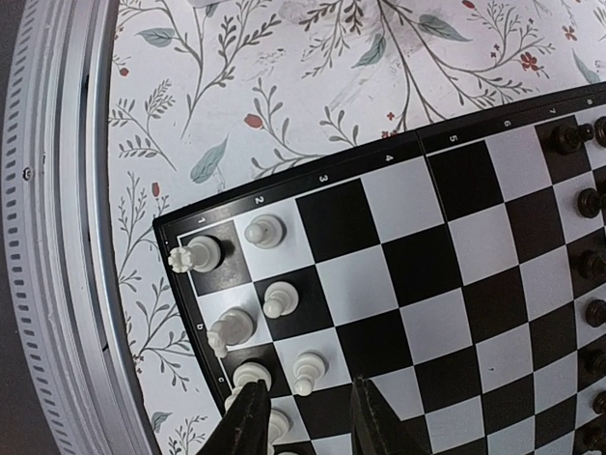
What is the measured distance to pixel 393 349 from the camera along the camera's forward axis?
5.79 inches

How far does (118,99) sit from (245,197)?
0.120m

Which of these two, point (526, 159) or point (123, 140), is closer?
point (526, 159)

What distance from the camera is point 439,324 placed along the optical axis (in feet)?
0.471

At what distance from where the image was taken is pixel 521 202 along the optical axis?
13.6 centimetres

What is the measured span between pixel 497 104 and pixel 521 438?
19.4 centimetres

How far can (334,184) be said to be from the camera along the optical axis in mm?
149

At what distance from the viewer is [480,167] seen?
0.454 feet

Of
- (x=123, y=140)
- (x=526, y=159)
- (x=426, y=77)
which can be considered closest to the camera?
(x=526, y=159)

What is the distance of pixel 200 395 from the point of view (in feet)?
0.596

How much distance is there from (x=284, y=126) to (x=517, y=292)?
0.147 metres

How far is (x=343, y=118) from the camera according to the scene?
0.163 m

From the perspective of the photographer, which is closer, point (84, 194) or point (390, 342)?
point (390, 342)

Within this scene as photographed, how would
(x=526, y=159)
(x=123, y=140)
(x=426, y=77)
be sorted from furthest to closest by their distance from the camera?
(x=123, y=140)
(x=426, y=77)
(x=526, y=159)

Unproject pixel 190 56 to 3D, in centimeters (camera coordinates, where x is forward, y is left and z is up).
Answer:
(17.3, 6.8, 10.3)

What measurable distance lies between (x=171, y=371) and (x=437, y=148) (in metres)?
0.198

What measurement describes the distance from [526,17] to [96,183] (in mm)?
296

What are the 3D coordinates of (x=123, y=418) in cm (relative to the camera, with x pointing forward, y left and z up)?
(19.2, 13.4, -14.3)

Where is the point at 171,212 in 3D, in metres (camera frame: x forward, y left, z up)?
(0.162, 0.069, 0.008)

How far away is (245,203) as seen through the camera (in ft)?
0.508

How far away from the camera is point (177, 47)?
0.175 metres

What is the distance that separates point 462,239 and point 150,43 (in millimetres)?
218
